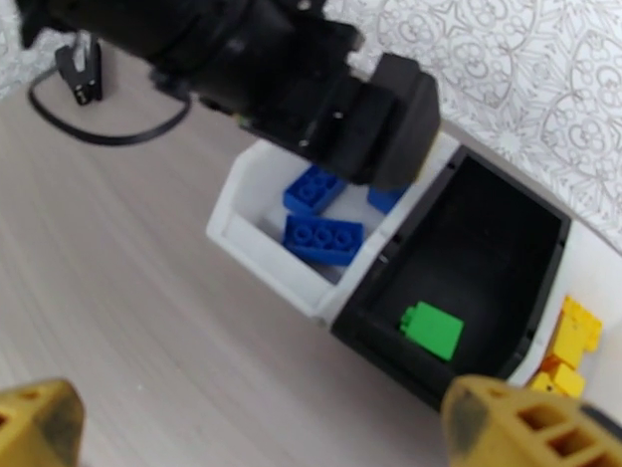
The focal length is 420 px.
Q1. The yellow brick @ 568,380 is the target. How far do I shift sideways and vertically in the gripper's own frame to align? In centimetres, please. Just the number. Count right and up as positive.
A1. (+22.9, -13.9)

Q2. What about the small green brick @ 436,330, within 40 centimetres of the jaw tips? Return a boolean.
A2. True

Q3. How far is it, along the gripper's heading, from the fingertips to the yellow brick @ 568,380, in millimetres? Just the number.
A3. 81

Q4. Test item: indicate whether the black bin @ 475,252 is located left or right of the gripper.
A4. right

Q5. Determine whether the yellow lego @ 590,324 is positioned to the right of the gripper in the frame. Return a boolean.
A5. True

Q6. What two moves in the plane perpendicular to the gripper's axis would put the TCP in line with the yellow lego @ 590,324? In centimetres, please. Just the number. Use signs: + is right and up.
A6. (+29.4, -13.8)

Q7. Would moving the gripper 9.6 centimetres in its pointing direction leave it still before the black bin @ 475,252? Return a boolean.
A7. True

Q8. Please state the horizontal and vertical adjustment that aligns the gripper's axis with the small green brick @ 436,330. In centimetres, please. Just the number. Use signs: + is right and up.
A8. (+11.6, -11.4)

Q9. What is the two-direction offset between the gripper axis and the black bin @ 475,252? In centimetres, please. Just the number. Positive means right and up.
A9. (+18.6, -11.0)

